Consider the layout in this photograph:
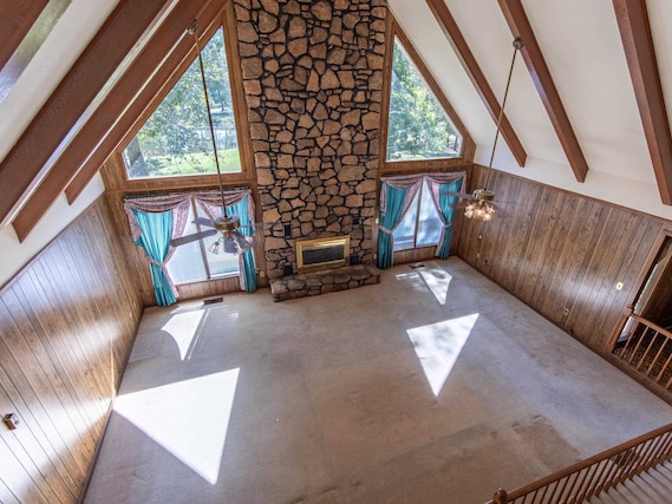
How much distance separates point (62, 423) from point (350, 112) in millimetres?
5656

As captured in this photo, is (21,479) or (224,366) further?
(224,366)

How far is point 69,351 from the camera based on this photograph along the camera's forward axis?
3625mm

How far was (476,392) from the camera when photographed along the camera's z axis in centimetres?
460

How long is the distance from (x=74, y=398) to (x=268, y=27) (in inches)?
211

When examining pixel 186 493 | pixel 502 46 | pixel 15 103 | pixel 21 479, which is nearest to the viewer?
pixel 15 103

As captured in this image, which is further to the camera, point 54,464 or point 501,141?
point 501,141

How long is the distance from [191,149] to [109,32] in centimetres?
381

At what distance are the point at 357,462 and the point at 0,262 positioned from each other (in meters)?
3.82

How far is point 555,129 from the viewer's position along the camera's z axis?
15.2ft

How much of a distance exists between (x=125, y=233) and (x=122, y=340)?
5.84ft

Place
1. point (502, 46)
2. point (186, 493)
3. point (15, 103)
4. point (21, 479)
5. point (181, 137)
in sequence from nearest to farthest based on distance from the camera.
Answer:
point (15, 103) < point (21, 479) < point (186, 493) < point (502, 46) < point (181, 137)

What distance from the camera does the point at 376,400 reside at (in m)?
4.50

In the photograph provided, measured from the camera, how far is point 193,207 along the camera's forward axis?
5.94 meters

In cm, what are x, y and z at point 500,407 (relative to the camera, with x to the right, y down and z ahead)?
(212, 200, 437)

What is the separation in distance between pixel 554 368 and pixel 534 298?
1676 mm

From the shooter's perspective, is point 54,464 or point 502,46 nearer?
point 54,464

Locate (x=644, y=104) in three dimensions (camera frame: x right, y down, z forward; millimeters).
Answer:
(3017, -1444, 3294)

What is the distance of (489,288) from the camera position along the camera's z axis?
6.94 metres

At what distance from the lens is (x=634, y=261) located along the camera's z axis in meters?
4.69

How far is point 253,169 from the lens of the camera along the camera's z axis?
19.8 ft

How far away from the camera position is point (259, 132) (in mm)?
5686

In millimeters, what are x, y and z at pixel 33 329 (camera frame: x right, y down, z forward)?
(-2688, 693, 3107)
